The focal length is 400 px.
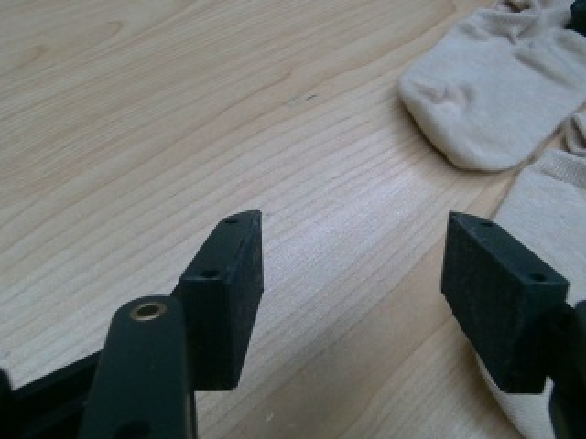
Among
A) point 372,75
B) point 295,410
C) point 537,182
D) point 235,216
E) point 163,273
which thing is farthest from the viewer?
point 372,75

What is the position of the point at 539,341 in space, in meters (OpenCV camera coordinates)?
(0.044, 0.022, 0.068)

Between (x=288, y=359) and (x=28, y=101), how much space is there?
0.560ft

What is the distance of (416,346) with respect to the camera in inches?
5.21

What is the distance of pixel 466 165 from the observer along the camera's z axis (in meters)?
0.173

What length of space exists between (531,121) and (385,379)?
0.493ft

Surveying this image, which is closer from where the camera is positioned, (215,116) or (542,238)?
(542,238)

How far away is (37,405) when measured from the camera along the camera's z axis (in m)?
0.062

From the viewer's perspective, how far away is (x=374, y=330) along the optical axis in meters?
0.135

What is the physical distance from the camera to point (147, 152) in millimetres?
176

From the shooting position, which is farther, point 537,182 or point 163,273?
point 537,182

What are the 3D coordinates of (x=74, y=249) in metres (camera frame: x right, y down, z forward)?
(-0.081, 0.011, 0.150)

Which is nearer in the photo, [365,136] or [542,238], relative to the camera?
[542,238]

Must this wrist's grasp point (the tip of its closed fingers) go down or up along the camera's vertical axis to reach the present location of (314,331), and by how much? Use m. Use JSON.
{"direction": "down", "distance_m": 0.032}

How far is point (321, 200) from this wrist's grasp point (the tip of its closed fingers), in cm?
5.5

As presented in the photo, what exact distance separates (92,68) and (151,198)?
0.304ft

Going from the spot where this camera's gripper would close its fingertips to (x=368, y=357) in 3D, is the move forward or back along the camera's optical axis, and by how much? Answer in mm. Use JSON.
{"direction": "forward", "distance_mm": 18}

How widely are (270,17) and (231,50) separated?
3.9 centimetres

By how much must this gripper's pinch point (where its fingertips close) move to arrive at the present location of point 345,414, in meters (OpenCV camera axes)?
(0.000, 0.054, 0.009)

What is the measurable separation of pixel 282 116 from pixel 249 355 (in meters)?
0.112

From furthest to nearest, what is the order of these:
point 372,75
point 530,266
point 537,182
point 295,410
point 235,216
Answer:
point 372,75
point 537,182
point 295,410
point 235,216
point 530,266

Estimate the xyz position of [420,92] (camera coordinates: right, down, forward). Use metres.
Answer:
(0.062, -0.062, 0.190)

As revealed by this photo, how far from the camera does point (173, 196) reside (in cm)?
16.4

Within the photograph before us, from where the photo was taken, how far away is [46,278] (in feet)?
0.470

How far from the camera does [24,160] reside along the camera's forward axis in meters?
0.172

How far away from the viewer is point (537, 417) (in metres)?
0.100

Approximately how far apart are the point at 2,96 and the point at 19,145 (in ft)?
0.118
